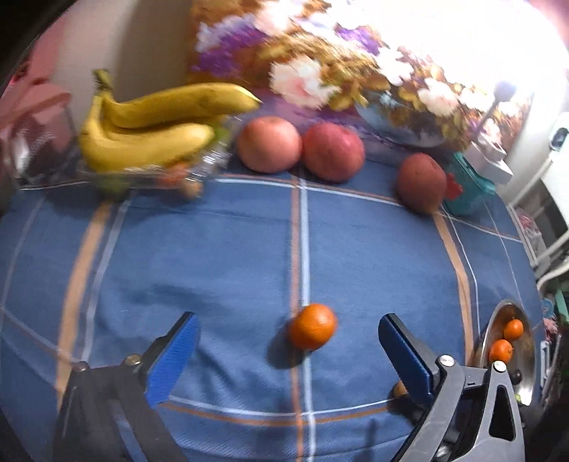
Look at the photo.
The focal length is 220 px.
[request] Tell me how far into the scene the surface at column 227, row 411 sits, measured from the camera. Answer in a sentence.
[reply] The distance between the lens and the surface at column 227, row 411 is 13 cm.
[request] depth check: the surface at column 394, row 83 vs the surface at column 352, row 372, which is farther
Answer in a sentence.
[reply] From the camera's viewpoint, the farther of the surface at column 394, row 83 and the surface at column 352, row 372 is the surface at column 394, row 83.
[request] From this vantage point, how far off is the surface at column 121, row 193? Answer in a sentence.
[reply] Along the camera's viewing axis, the surface at column 121, row 193 is 19 cm out.
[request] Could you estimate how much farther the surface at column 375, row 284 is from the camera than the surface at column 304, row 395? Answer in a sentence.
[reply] The camera's distance to the surface at column 375, row 284 is greater than its distance to the surface at column 304, row 395 by 6 cm.
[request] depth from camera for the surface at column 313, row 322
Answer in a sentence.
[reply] The surface at column 313, row 322 is at a depth of 14 cm.
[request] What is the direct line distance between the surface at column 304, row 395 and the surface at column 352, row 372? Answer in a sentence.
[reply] The vector from the surface at column 304, row 395 to the surface at column 352, row 372 has a length of 4 cm.
